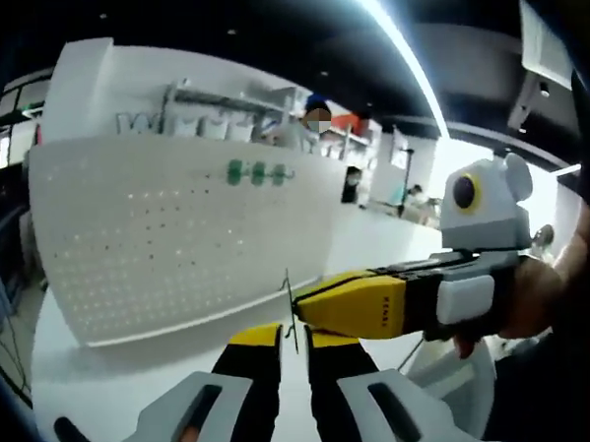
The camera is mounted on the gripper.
> What depth does the camera see the curved white pegboard seen at (160,230) at?
A: 10.2 centimeters B: 16.9 centimeters C: 47.1 centimeters D: 28.2 centimeters
D
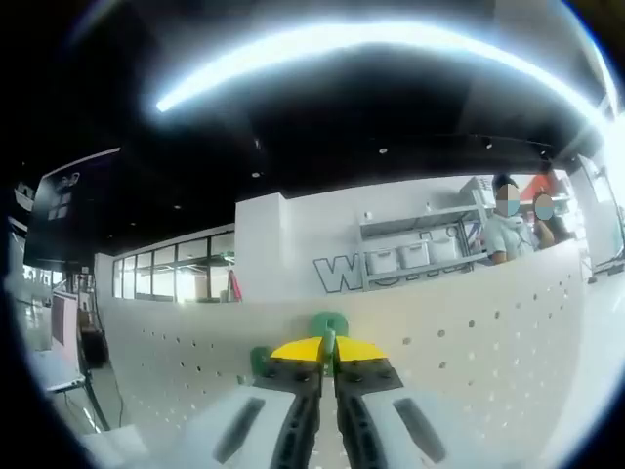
> What depth does the camera see the spot at pixel (263,263) at?
A: 651.2 centimeters B: 161.9 centimeters C: 409.5 centimeters D: 257.5 centimeters
D
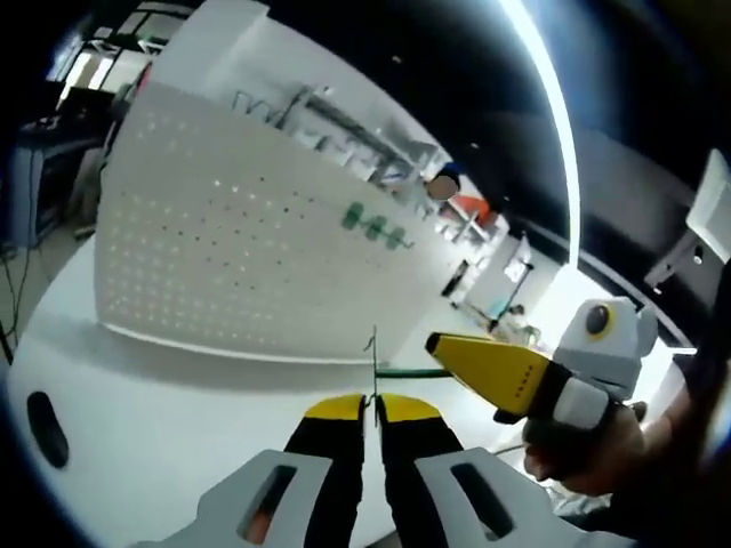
> What depth does the camera see the white pegboard seen at (229,240) at?
A: 16.0 centimeters B: 50.1 centimeters C: 9.1 centimeters D: 28.3 centimeters
D
